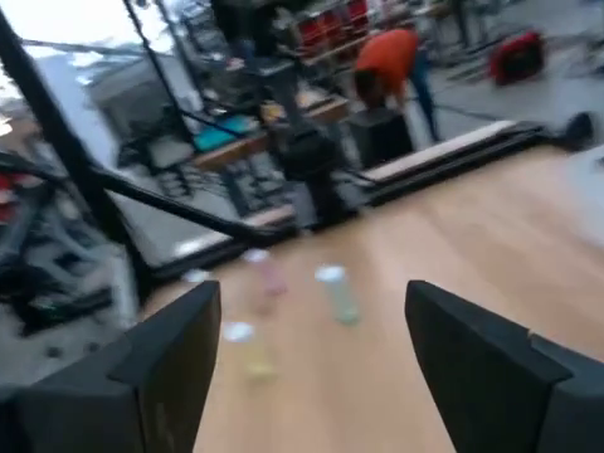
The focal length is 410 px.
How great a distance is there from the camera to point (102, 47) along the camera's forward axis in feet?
10.189

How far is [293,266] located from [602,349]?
39.2cm

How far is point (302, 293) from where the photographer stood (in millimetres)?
547

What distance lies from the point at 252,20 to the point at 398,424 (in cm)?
43.2

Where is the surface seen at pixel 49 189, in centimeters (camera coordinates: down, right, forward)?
(-8.2, -55.5, 86.8)

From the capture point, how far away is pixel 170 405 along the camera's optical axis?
0.064 m

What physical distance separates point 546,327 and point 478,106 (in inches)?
122.46

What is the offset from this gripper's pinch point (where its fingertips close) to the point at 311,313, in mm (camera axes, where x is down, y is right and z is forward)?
(88, 5, 389)

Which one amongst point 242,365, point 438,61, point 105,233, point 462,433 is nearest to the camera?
point 462,433

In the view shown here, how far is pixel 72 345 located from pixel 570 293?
693 mm

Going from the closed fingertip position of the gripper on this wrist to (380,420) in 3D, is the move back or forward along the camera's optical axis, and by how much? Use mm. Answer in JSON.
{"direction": "forward", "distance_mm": 223}

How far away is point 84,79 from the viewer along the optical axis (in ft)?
10.007

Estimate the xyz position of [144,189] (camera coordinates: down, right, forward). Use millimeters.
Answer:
(-58, -247, 626)

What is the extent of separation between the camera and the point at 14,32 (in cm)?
59.4

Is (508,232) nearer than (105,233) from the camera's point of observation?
Yes

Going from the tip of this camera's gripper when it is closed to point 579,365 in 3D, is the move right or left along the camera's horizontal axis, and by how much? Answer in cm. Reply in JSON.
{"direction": "right", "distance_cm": 3.6}

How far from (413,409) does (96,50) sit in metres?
3.520

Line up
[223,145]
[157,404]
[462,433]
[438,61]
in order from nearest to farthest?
1. [157,404]
2. [462,433]
3. [223,145]
4. [438,61]

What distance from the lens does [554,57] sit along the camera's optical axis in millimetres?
3365

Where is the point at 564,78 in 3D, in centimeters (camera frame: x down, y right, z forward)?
(-106.9, 189.4, 301.9)

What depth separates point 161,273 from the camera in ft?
2.422

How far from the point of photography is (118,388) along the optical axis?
54mm

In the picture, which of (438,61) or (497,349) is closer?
(497,349)

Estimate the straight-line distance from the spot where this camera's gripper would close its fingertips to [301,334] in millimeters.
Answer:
378

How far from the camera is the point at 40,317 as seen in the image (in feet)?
2.404

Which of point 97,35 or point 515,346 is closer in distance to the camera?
point 515,346

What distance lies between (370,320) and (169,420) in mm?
404
